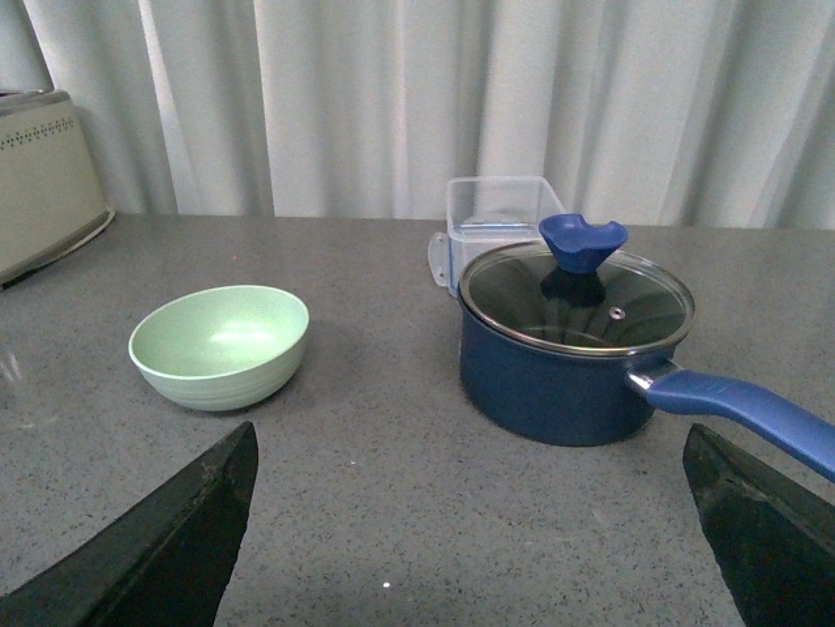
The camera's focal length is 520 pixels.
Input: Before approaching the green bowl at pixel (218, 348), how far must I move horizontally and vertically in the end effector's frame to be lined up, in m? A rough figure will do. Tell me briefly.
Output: It's 0.19 metres left and 0.18 metres down.
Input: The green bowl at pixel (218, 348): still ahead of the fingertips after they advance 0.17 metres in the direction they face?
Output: yes
